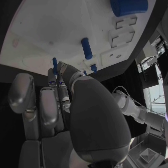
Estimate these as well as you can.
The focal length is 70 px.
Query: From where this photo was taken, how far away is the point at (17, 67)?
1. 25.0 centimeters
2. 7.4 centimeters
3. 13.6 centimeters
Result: 3.
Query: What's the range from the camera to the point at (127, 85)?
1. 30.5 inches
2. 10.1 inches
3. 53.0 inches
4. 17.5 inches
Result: 3.
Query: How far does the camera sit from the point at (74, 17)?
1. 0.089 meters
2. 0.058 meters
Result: 1.
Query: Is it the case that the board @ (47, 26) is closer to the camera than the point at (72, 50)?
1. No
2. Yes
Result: 2.
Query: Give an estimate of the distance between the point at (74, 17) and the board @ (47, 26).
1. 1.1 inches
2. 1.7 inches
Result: 2.
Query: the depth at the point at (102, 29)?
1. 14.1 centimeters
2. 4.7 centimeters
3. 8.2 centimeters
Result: 1.
